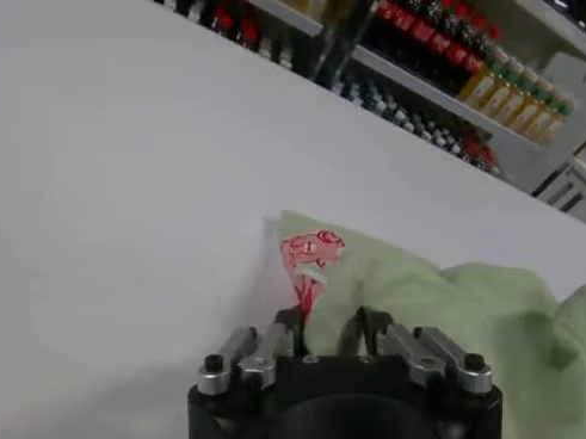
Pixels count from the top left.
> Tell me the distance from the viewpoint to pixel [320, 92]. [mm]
519 mm
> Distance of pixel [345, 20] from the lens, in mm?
1052 mm
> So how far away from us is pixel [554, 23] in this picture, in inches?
46.2 in
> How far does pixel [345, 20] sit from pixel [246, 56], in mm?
688 mm
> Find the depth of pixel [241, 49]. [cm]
49.1 cm
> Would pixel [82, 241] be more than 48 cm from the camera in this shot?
nope
